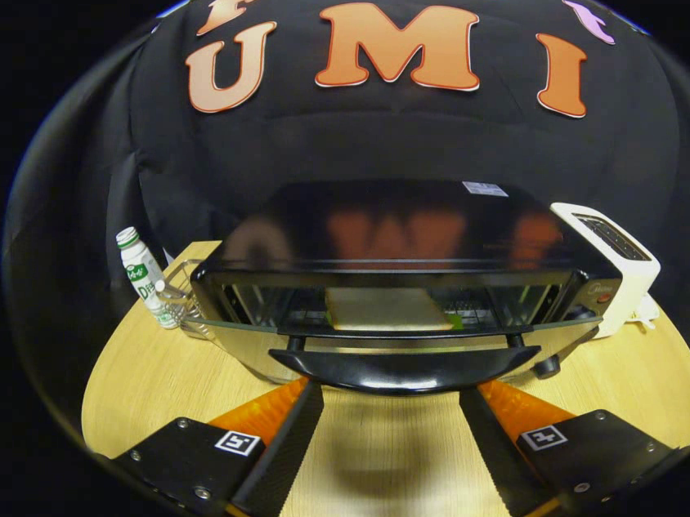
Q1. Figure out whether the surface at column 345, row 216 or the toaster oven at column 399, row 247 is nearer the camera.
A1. The toaster oven at column 399, row 247 sits closer.

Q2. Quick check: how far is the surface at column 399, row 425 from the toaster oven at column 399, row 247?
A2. roughly 20.7 centimeters

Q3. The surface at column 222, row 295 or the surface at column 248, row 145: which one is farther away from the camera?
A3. It would be the surface at column 248, row 145.

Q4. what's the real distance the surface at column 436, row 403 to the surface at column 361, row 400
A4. I get 8.1 centimeters.

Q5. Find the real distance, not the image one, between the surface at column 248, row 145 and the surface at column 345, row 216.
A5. Just about 52.7 centimeters.

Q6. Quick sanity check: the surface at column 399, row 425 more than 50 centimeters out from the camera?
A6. nope

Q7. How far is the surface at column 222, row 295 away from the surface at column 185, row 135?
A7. Close to 72.3 centimeters.

